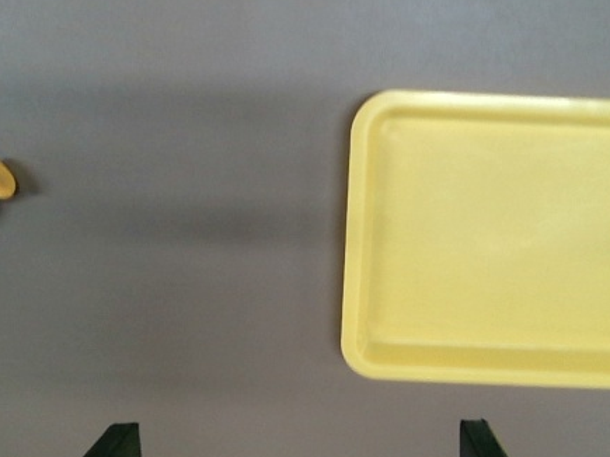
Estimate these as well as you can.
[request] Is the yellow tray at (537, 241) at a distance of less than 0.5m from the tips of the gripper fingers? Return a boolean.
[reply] true
